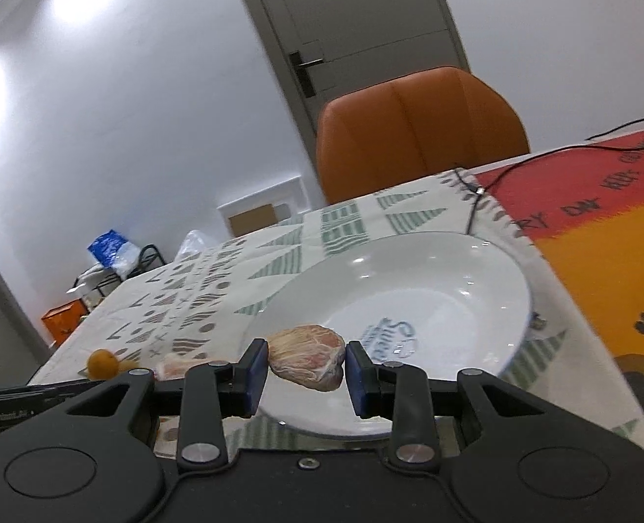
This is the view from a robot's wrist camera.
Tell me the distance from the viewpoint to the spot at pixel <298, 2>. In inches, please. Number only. 53.0
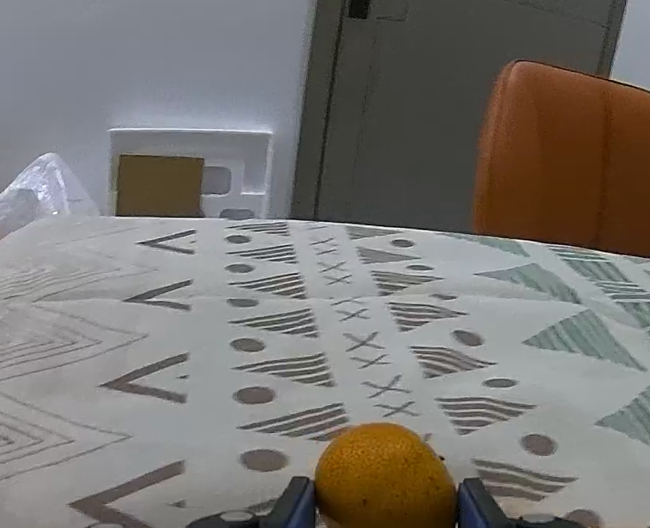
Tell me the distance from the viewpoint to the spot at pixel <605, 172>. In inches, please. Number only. 29.6
